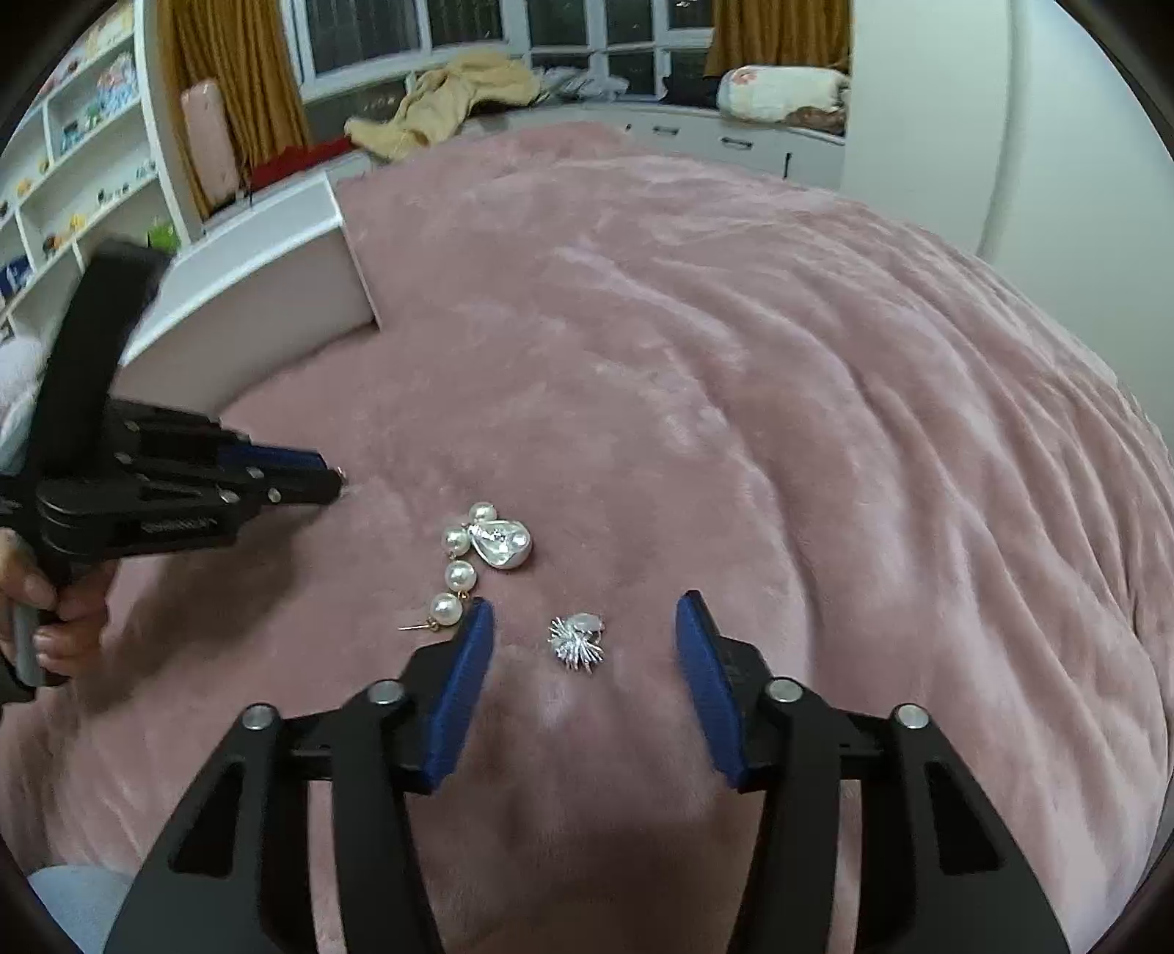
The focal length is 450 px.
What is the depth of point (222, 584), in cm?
16.3
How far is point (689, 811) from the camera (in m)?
0.100
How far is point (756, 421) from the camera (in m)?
0.198
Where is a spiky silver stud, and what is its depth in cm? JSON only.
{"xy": [577, 641], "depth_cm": 14.1}
